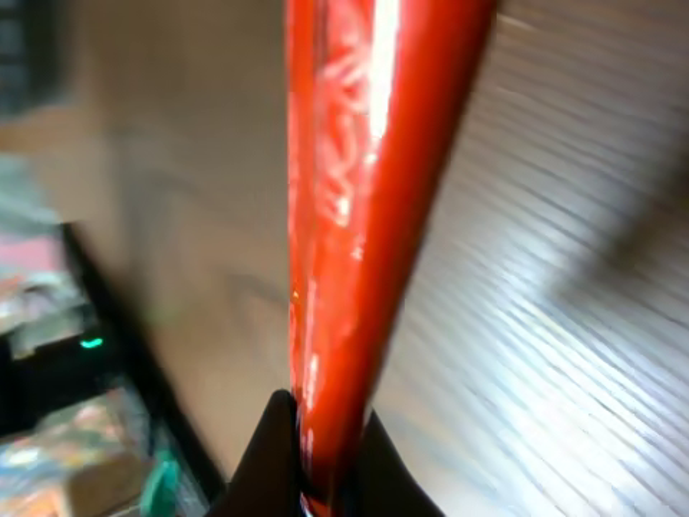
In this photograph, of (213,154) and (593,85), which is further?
(213,154)

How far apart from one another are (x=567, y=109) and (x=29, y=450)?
1.64m

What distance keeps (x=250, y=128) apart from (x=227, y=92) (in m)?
0.02

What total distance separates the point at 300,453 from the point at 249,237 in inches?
6.57

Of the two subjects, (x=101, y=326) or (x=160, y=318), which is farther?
(x=101, y=326)

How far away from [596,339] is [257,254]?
5.88 inches

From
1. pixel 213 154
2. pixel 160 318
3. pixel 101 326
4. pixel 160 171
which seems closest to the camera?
pixel 213 154

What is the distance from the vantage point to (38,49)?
15.31 inches

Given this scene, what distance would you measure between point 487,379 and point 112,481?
1.61 meters

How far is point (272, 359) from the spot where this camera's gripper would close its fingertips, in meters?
0.15

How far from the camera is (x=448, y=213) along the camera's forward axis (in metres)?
0.14

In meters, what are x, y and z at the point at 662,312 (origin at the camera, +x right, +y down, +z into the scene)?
(0.070, 0.012, 0.108)

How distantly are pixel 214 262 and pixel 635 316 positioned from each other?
20.4 cm

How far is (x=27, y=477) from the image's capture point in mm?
1309

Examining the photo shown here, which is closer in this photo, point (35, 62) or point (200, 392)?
point (200, 392)

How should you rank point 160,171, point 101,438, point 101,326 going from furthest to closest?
point 101,438
point 101,326
point 160,171

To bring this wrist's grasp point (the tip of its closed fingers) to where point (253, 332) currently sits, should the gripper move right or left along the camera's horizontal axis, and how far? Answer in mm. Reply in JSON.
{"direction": "left", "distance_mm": 41}

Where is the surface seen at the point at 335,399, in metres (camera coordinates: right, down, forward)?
(-0.001, 0.019, 0.063)

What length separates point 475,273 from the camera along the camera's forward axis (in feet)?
0.46

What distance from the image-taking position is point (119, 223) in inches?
14.47

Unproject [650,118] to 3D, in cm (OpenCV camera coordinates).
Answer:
(6.3, -2.9, 10.1)

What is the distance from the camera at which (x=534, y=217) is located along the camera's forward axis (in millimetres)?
123

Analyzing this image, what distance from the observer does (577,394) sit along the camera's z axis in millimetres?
126

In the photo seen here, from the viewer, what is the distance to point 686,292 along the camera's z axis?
0.10 metres

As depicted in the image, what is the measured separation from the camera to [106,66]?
0.31 meters

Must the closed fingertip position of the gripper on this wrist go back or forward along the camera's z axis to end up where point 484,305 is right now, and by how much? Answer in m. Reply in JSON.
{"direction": "forward", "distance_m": 0.046}

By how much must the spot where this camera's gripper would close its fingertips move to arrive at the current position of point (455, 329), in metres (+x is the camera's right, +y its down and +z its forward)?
(0.042, -0.012, 0.055)
